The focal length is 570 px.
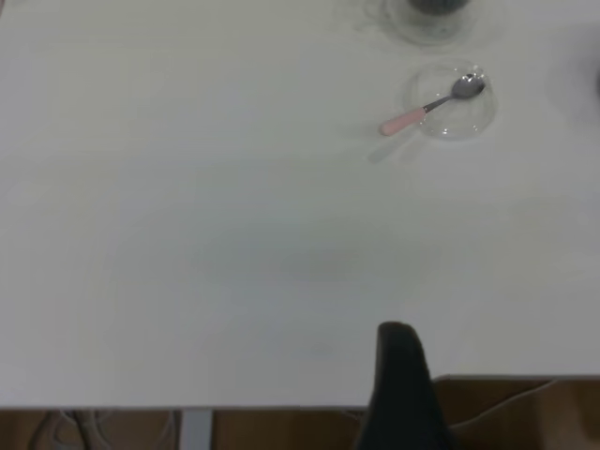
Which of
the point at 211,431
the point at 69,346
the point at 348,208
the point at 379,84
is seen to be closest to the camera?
the point at 69,346

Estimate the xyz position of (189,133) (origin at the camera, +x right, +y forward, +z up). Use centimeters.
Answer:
(-11.4, 56.5, 9.7)

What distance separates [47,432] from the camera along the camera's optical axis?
1131mm

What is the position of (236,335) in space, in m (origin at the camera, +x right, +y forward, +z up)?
(-0.058, 0.480, -0.086)

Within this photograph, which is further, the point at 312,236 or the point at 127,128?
the point at 127,128

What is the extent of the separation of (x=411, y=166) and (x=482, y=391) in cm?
73.3

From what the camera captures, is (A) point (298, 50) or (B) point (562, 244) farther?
(A) point (298, 50)

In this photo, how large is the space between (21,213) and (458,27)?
1.570 feet

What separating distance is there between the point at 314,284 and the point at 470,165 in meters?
0.191

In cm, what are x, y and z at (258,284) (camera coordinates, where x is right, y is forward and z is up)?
(-4.2, 49.8, -4.6)

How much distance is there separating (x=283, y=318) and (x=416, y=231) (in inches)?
5.68

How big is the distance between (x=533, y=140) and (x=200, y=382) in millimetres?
383

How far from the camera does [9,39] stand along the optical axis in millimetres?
617

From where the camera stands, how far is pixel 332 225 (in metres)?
0.522

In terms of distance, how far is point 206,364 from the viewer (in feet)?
1.541

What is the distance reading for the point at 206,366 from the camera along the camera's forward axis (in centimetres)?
46.9

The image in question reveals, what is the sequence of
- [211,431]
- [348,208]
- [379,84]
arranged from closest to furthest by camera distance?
1. [348,208]
2. [379,84]
3. [211,431]

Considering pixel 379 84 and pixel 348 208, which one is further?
pixel 379 84

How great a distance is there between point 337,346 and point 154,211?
0.683 ft

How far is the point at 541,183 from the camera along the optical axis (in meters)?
0.540

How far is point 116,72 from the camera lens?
23.53 inches

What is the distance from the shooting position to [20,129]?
0.568m

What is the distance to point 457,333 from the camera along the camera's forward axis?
481 millimetres
